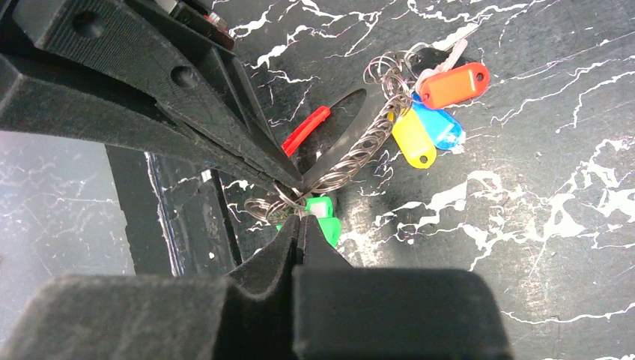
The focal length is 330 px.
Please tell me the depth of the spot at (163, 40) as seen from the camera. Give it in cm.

10.7 cm

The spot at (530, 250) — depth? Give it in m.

0.213 m

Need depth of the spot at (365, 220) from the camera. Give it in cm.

25.1 cm

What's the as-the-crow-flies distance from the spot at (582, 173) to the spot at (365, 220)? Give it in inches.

5.7 in

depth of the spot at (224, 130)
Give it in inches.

5.4 in

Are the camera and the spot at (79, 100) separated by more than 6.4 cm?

yes

